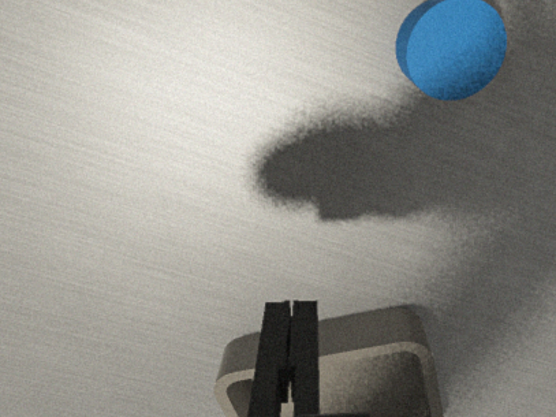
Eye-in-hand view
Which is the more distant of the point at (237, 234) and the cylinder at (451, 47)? The point at (237, 234).
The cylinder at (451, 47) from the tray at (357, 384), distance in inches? 7.4 inches.
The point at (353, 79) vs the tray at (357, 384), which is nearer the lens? The point at (353, 79).
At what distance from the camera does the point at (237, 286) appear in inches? 7.8 inches.
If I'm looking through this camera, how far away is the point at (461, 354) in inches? 8.2 inches.
